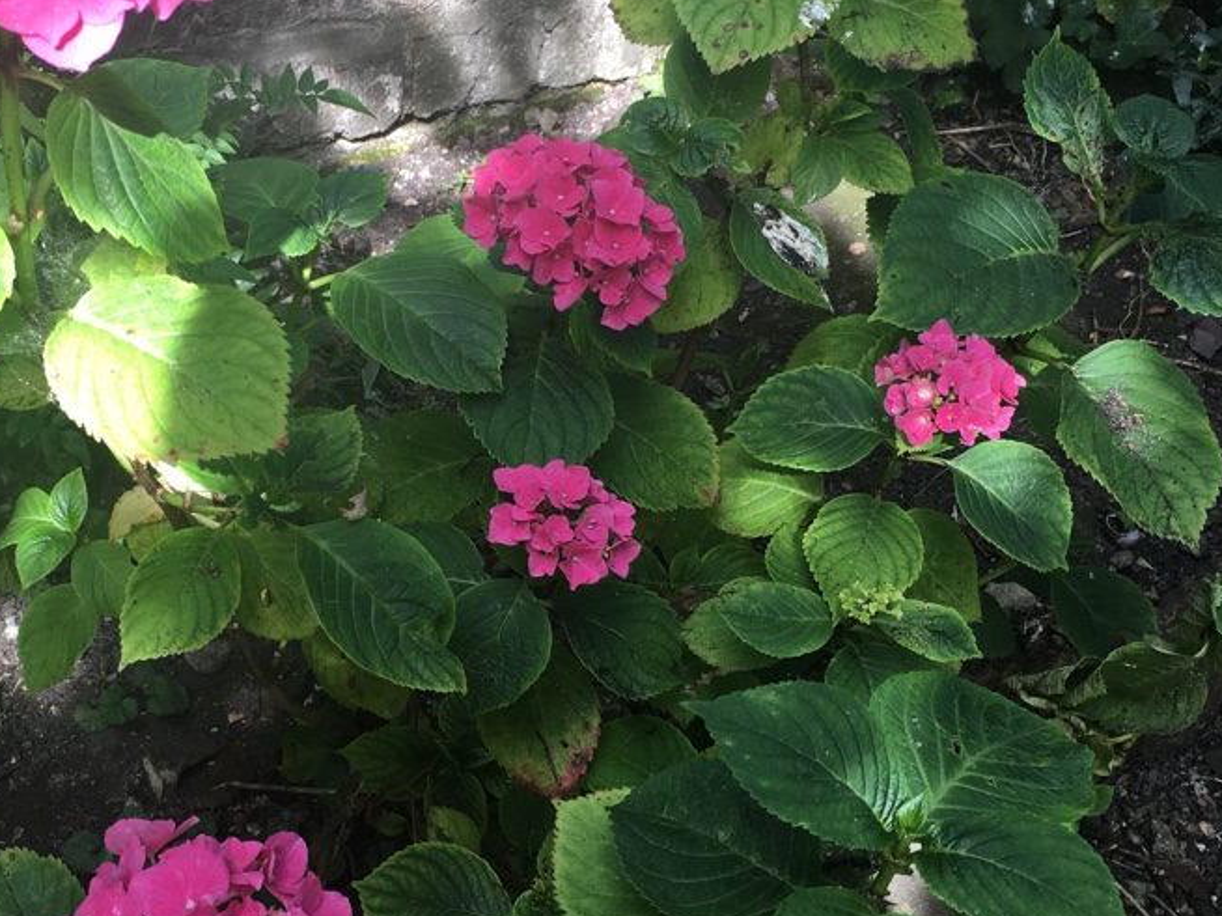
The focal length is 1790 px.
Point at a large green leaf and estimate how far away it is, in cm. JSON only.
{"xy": [170, 370], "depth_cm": 91.3}
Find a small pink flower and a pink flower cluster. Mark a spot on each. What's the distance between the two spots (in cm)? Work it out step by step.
Small pink flower: at (948, 387), depth ≈ 111.2 cm
Pink flower cluster: at (577, 224), depth ≈ 107.3 cm
Offset in the image plane ≈ 25.3 cm
Depth offset = 111.2 - 107.3 = 3.9 cm
Distance = √(offset in the image plane² + depth offset²) = √(25.3² + 3.9²) = 25.6 cm
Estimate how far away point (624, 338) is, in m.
1.12
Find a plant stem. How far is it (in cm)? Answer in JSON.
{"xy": [17, 170], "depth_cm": 91.9}
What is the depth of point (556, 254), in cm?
108.3
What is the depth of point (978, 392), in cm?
110.3
